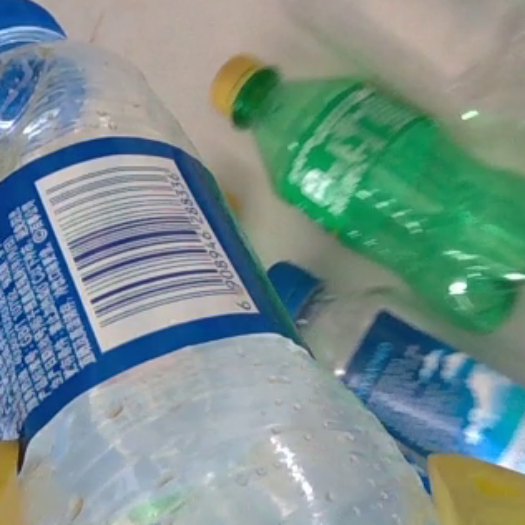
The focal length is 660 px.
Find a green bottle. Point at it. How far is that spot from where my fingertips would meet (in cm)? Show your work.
Where the fingertips would meet: at (233, 484), depth ≈ 9.4 cm
Green bottle: at (462, 226), depth ≈ 23.2 cm
Ahead = object depth - fingertip depth = 23.2 - 9.4 = 13.8 cm
Right of the fingertips ≈ 8.3 cm
Down from the fingertips ≈ -4.2 cm
Distance = √(ahead² + right² + down²) = √(13.8² + 8.3² + (-4.2)²) = 16.6 cm
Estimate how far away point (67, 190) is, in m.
0.096
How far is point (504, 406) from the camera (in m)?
0.222
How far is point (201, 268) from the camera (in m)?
0.090
